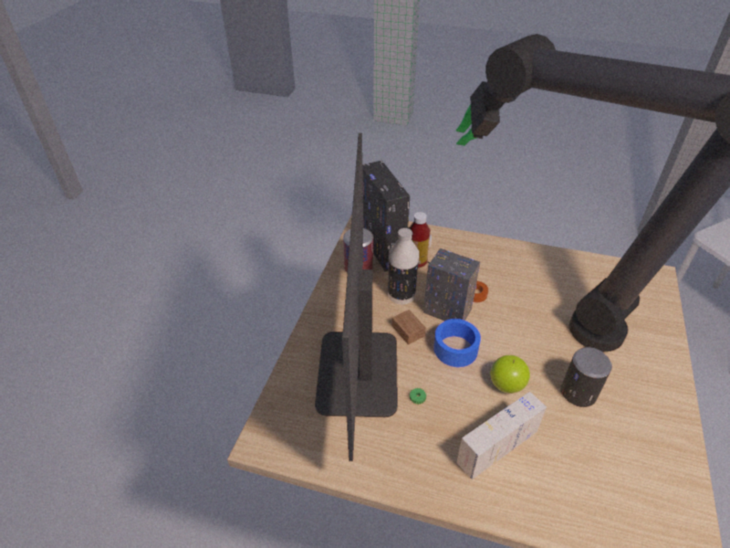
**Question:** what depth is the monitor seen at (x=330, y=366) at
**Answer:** 120 cm

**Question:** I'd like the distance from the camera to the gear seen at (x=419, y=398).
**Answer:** 114 cm

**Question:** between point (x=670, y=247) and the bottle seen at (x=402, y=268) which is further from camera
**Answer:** The bottle seen at (x=402, y=268)

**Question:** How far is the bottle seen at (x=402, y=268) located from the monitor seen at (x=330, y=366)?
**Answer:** 27 cm

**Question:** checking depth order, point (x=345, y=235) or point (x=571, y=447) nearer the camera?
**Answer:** Point (x=571, y=447)

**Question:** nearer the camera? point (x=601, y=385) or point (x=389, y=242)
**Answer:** Point (x=601, y=385)

